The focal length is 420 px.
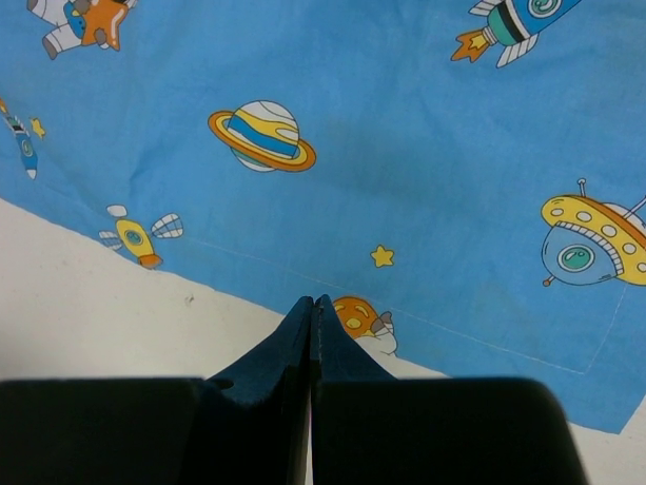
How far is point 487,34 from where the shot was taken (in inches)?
6.69

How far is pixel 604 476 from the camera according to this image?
21.0cm

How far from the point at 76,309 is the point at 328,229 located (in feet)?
0.731

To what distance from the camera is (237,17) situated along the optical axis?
0.661 ft

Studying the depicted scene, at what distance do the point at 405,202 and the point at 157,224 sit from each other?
0.154 metres

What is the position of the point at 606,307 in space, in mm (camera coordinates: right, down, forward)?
(129, 29, 185)

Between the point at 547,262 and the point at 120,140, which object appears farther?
the point at 120,140

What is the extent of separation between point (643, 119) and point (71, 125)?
0.986ft

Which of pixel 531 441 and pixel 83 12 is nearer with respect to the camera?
pixel 531 441

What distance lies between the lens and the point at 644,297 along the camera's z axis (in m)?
0.178

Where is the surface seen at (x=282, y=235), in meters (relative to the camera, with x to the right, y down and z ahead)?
(-0.022, -0.004, 0.233)

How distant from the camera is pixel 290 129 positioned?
21.2cm

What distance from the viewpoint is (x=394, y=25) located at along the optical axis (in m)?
0.180

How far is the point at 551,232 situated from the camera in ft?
0.603

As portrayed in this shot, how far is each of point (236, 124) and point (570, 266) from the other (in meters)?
0.177

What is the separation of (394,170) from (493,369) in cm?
11.5

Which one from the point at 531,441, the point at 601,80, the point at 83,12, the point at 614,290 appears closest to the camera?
the point at 531,441

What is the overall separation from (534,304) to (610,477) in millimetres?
105

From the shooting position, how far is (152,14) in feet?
0.710

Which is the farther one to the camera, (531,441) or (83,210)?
(83,210)

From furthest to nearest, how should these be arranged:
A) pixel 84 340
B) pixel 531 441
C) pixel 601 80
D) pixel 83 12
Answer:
pixel 84 340
pixel 83 12
pixel 601 80
pixel 531 441

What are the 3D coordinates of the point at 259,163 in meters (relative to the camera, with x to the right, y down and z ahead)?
(-0.034, -0.042, 0.224)

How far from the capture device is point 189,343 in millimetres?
287
